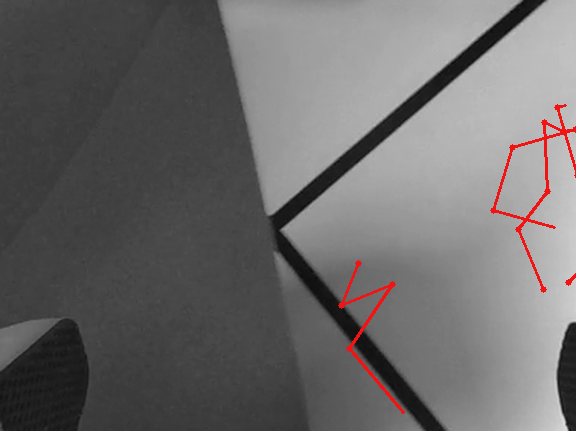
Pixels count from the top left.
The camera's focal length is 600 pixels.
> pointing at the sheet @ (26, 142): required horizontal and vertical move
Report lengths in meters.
Shift it 0.072 m left and 0.004 m up.
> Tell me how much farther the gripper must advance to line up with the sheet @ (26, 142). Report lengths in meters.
Looks like 0.061 m.
